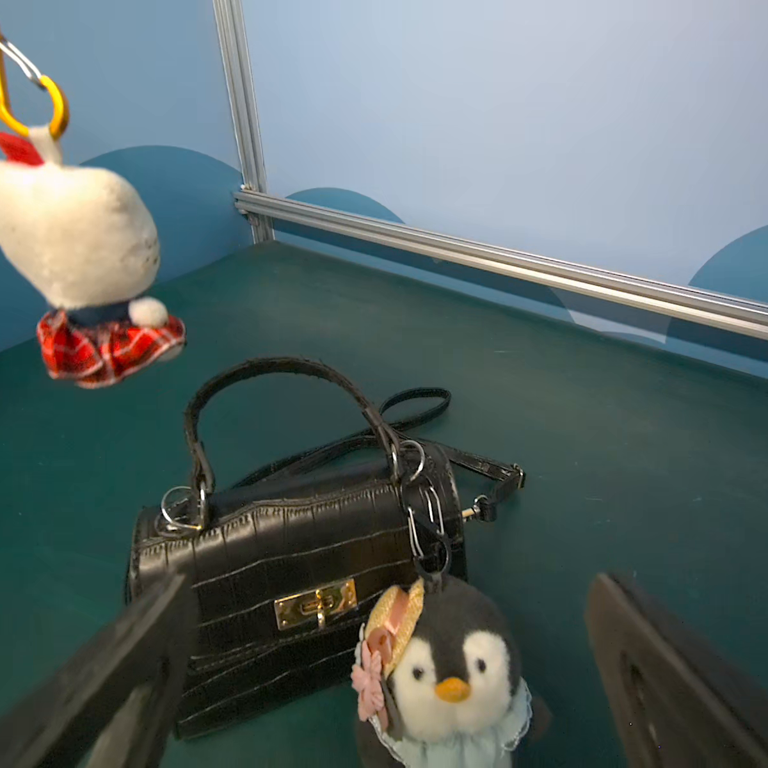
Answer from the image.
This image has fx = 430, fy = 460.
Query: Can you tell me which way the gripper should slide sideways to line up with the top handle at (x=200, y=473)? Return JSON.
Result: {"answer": "left"}
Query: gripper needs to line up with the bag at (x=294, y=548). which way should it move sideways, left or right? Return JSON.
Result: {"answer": "left"}
